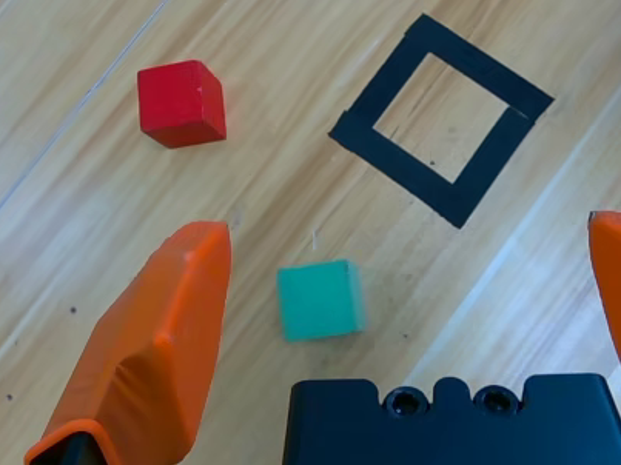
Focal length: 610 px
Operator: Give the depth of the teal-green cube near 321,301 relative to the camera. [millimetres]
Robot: 331 millimetres
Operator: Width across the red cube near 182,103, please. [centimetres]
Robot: 5.2 centimetres
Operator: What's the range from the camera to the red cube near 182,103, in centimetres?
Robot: 36.1 centimetres
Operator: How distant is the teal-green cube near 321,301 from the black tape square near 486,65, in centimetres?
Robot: 18.2 centimetres
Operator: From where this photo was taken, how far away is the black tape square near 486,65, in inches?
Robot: 15.2 inches
